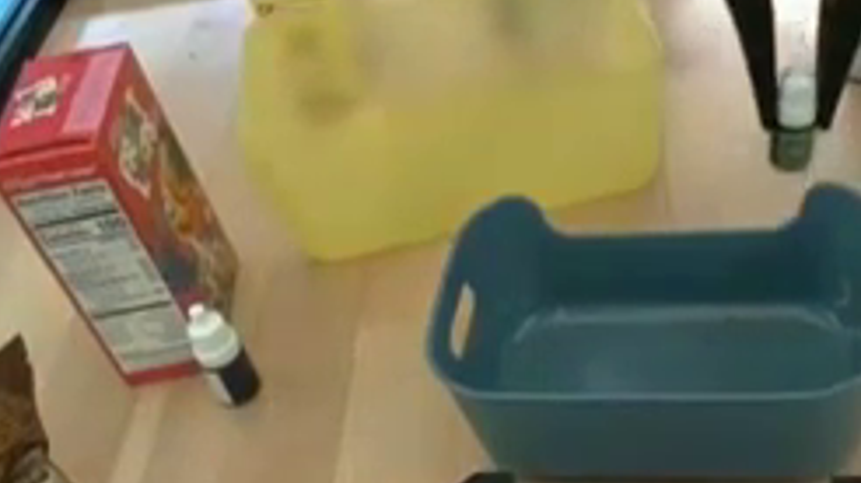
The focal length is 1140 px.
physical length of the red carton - 13.4 cm
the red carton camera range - 40.6 cm
